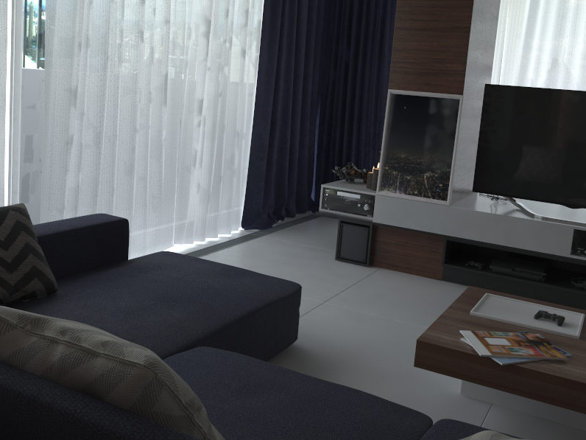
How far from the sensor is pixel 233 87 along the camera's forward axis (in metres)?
4.77

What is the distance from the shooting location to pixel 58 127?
11.2ft

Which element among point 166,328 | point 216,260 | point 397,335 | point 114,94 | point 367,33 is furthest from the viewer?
point 367,33

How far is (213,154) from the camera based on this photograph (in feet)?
15.2

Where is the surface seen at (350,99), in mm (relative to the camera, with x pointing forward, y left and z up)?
(5853, -520, 1093)

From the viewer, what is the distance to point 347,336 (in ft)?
10.5

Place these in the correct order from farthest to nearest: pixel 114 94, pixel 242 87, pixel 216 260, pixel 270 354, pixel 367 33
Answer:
pixel 367 33 → pixel 242 87 → pixel 216 260 → pixel 114 94 → pixel 270 354

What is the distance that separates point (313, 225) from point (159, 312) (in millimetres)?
3261

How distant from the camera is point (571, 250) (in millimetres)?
3862

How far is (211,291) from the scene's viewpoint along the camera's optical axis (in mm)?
2712

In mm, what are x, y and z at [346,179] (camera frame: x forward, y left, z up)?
(4786, -394, 300)

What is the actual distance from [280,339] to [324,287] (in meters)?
1.14

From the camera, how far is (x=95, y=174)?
12.0ft

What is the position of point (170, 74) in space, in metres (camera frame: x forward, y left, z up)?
(4.10, 0.78, 0.93)

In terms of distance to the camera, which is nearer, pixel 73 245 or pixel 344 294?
pixel 73 245

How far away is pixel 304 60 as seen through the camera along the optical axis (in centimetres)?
565

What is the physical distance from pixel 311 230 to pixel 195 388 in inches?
141

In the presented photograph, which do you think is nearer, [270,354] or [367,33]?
[270,354]

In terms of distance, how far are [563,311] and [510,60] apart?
3.12m

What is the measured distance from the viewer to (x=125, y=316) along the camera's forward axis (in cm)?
233

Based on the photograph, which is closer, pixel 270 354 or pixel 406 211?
pixel 270 354

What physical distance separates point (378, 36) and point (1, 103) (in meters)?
3.48

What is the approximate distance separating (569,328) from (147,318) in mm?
1598
